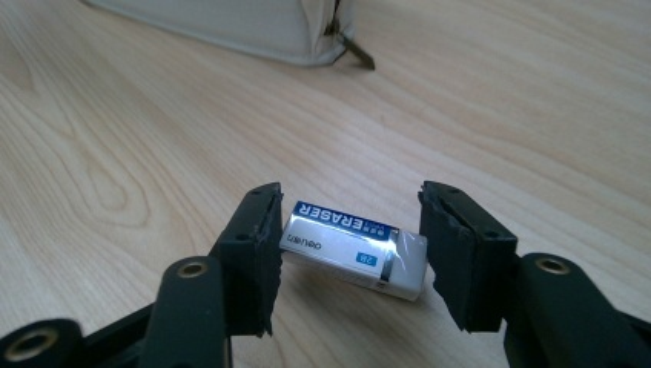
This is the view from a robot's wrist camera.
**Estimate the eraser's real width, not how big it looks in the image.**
1.6 cm.

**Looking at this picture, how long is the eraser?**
3.7 cm.

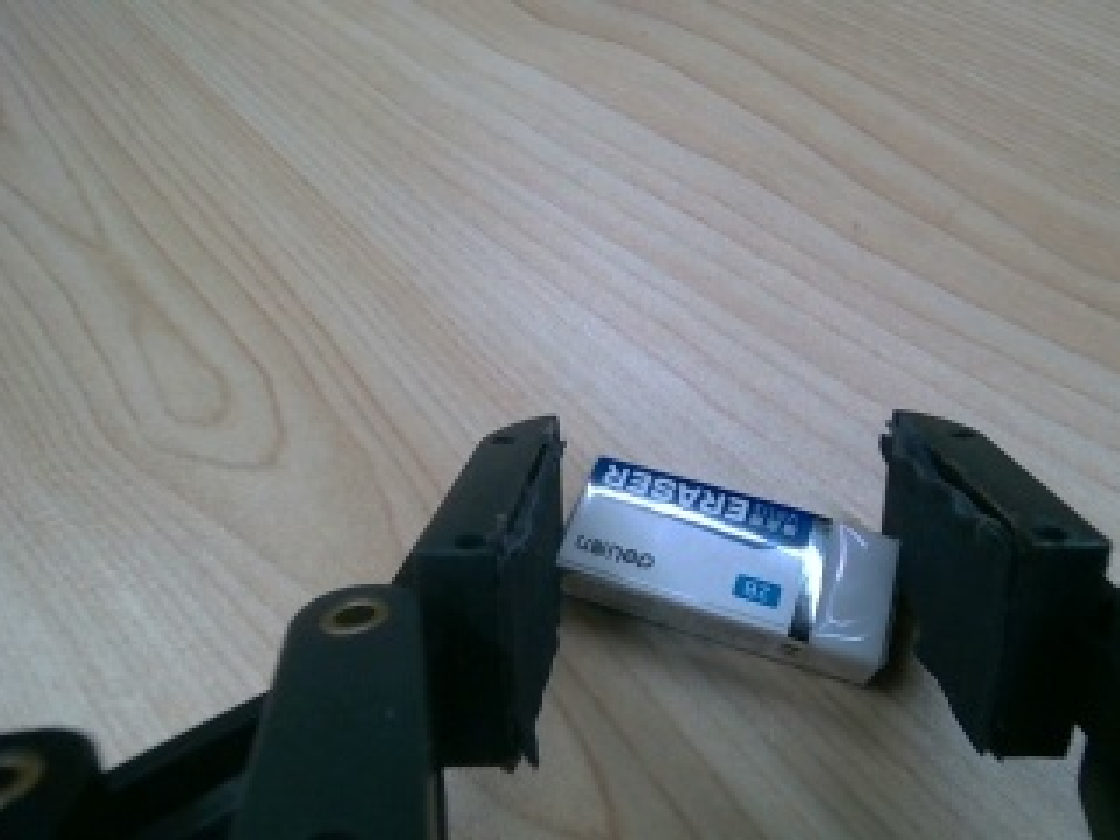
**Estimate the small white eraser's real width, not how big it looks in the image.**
1.6 cm.

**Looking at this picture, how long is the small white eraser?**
3.7 cm.

